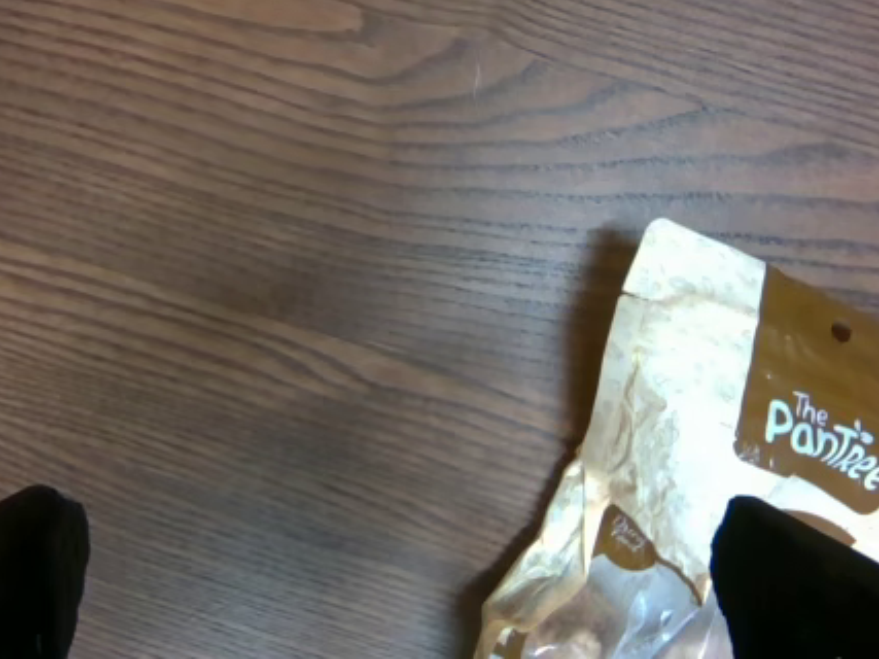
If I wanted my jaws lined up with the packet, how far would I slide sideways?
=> Right by 0.119m
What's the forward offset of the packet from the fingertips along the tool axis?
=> 0.100m
